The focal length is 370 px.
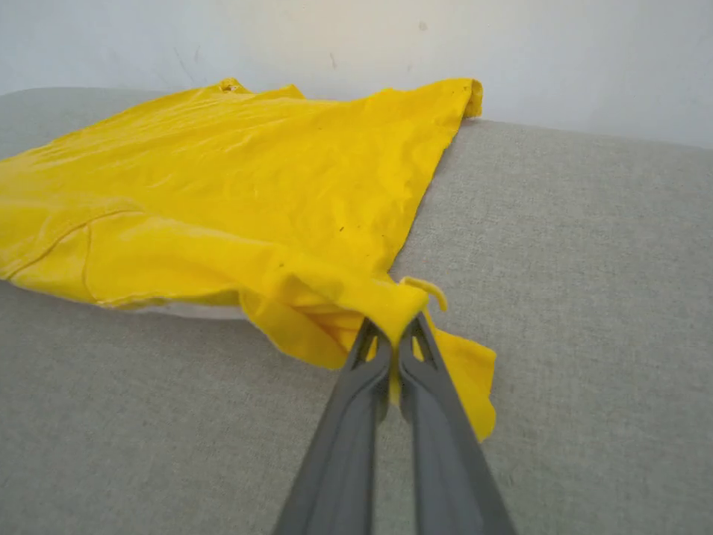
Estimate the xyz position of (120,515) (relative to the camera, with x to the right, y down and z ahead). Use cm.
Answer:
(-9.1, 9.6, 14.3)

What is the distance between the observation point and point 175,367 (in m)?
0.19

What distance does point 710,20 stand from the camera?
1.070 ft

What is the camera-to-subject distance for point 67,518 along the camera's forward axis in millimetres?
145

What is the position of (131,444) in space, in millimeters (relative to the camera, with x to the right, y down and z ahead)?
(-97, 77, 164)

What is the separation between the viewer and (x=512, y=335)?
0.18 meters

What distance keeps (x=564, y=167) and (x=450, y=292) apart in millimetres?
171

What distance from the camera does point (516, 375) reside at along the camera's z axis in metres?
0.17

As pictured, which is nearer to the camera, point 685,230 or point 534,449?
point 534,449

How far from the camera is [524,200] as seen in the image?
261mm

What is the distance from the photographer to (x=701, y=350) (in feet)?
0.54

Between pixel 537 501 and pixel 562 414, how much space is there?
0.130ft

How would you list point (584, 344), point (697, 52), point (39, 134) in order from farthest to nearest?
point (39, 134) → point (697, 52) → point (584, 344)

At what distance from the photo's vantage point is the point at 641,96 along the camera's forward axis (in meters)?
0.39

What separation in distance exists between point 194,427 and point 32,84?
38.60 inches

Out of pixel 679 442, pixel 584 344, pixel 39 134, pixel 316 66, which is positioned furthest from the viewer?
pixel 316 66

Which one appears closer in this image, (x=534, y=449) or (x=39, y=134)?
(x=534, y=449)

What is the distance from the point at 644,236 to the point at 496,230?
98mm

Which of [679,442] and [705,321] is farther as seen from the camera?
[705,321]

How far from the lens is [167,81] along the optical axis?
67.0 cm

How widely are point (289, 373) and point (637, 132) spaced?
0.49m

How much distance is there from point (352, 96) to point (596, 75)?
1.020 ft

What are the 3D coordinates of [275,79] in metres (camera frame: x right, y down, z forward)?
(-0.117, -0.276, 0.581)
